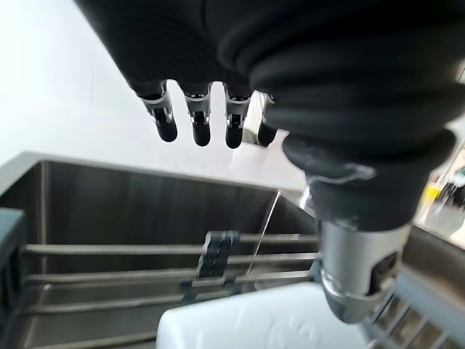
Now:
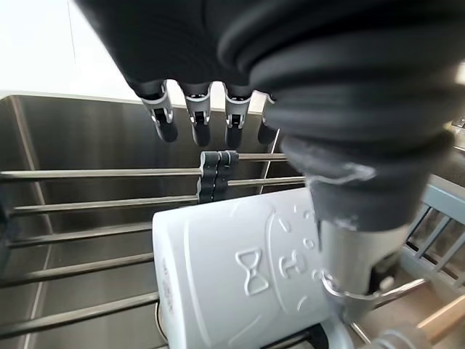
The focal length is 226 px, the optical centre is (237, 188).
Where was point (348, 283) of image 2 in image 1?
on the gripper
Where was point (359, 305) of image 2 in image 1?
on the gripper
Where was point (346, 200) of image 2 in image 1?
on the gripper
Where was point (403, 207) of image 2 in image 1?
on the gripper
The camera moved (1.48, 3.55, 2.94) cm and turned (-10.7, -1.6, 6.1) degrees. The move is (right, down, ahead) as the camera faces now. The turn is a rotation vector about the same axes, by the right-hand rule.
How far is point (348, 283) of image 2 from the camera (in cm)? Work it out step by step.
In image 1: it moves with the camera, so can't triangulate
Depth ≈ 7.9 cm
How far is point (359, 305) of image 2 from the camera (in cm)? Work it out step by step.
In image 1: it moves with the camera, so can't triangulate
Depth ≈ 8.3 cm
